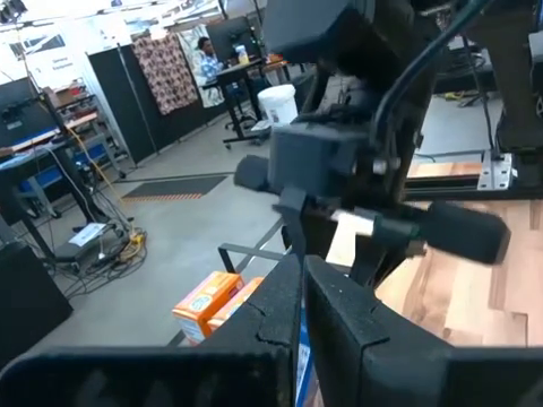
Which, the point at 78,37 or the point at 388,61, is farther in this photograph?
the point at 78,37

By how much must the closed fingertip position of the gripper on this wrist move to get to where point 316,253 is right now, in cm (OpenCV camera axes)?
(2.4, 1.7, 16.4)

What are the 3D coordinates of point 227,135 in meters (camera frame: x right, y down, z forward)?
(-0.653, -1.022, 5.489)

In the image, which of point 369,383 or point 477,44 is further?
point 477,44

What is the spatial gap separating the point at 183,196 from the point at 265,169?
3688 millimetres

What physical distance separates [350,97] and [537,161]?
0.557 metres

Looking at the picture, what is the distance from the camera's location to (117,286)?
2.597 m

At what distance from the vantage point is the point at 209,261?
2519 millimetres

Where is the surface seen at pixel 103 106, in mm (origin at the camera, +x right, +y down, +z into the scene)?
(-2362, -1359, 5113)

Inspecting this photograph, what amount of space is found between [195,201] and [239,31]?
2247 millimetres

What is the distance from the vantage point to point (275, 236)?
253.9cm

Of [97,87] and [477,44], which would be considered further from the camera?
[97,87]

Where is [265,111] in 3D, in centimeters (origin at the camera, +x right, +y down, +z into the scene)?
(-7.9, -114.6, 457.1)

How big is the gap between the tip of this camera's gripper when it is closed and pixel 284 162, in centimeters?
10.5

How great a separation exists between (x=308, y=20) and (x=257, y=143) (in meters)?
4.607

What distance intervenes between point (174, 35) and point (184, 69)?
1.659 ft

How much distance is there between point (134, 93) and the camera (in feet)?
17.348

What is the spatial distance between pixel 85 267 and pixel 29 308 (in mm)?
772

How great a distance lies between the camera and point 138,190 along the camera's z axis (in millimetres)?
4489

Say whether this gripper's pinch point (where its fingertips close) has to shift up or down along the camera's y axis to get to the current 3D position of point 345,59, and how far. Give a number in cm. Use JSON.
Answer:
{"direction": "up", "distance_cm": 9.9}

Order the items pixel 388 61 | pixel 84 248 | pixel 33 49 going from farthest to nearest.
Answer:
pixel 33 49 > pixel 84 248 > pixel 388 61

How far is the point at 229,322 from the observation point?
6.5cm

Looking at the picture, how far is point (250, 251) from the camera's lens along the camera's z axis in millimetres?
432

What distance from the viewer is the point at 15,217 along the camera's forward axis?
10.655ft

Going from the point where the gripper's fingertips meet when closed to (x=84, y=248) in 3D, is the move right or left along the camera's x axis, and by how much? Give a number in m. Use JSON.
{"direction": "left", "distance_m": 1.584}

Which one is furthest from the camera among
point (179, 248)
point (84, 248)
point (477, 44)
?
point (84, 248)

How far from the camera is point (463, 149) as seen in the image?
2.864m
